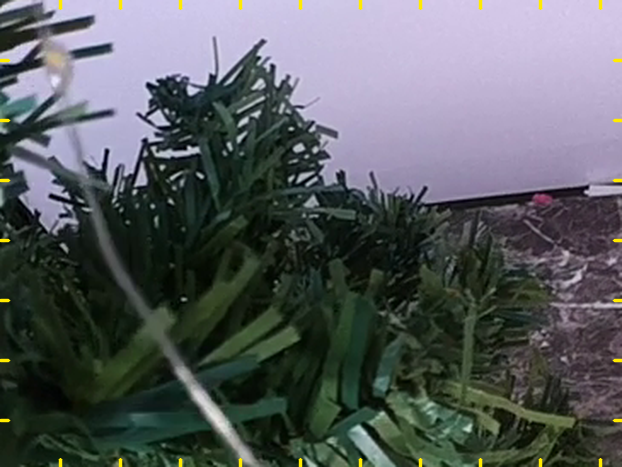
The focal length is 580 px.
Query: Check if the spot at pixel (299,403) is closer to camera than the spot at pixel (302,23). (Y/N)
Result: Y.
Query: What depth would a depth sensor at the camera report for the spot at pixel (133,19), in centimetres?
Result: That's 56.1 centimeters.
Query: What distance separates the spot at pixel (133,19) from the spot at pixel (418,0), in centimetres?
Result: Looks like 28.9 centimeters.
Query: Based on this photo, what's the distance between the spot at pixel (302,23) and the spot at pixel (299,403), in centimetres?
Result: Straight line: 48.4 centimeters.
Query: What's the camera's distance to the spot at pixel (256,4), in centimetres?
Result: Approximately 52.0 centimeters.
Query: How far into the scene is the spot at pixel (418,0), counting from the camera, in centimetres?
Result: It's 48.0 centimeters away.
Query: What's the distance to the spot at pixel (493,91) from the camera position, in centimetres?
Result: The spot at pixel (493,91) sits about 52.0 centimeters away.
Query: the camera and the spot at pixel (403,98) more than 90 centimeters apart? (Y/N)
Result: N.
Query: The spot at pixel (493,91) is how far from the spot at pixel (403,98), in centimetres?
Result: I'd say 8.8 centimeters.
